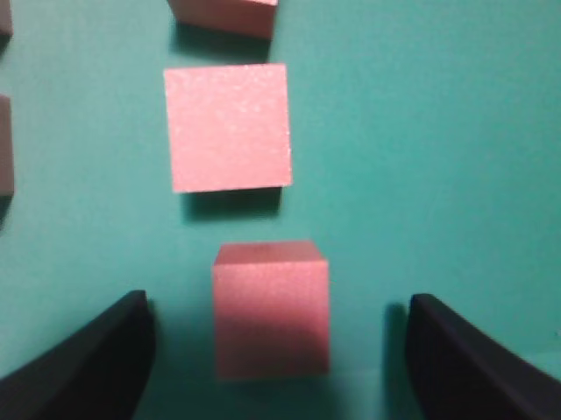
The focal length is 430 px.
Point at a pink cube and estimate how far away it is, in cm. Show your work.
Pixel: (272, 284)
Opposite edges: (215, 312), (328, 308)
Size in the image = √((328 − 215)² + (312 − 308)²) = 113 px
True size ≈ 2.9 cm
Distance = focal length × true size ÷ size in the image = 430 × 2.9 ÷ 113 = 11.0 cm
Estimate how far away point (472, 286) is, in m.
0.15
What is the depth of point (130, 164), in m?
0.14
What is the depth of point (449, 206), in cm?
14.4
